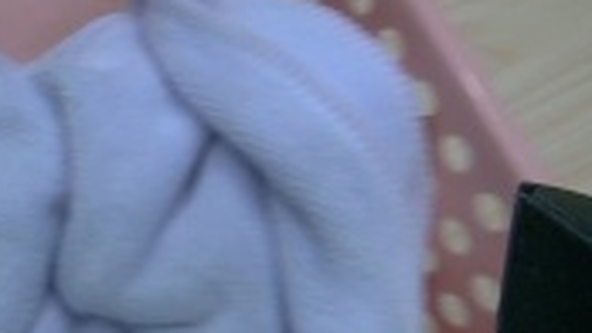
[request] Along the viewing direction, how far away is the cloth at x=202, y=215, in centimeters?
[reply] 16.5 cm.
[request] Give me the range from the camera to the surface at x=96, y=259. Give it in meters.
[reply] 0.160 m.
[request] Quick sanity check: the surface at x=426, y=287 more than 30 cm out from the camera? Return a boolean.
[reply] False
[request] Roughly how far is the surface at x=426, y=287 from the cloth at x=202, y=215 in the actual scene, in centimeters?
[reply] 6.5 cm.
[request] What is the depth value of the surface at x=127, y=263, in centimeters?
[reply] 16.1 cm.
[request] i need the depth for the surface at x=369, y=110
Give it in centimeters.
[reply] 16.4 cm.
